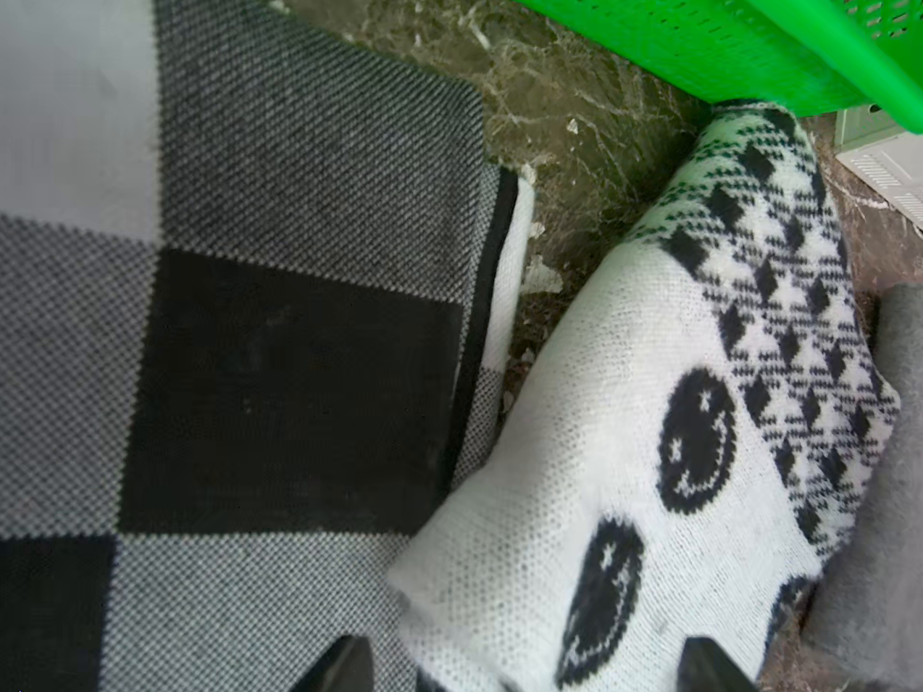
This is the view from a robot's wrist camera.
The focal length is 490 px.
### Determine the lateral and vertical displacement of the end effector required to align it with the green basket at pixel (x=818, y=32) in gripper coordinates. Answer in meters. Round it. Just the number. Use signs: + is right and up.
0.11, 0.12

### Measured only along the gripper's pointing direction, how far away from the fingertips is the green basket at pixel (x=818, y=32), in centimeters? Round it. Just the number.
16

